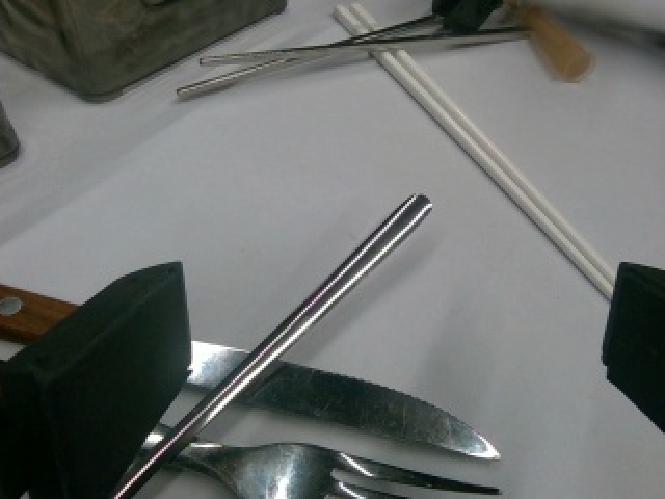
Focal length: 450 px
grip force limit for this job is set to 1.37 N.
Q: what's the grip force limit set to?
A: 1.37 N
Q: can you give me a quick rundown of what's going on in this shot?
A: a gripper with two dark fingers is held over a pale surface with some utensils scattered on it. there's cutlery near the front and some thin sticks and other metal pieces further back. a dark greenish-grey container sits in the upper left.
Q: Distance, the fork at [300, 468] to the spot at [533, 302]? Roughly is fine.
A: 4 in
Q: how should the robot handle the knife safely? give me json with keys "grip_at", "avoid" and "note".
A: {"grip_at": "the wooden handle", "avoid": "the toothed edge and the pointed tip", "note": "move the metal rod lying across the blade first"}
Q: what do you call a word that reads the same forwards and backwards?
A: it's called a palindrome, like "level".
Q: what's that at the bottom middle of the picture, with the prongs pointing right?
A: that's a shiny metal fork.
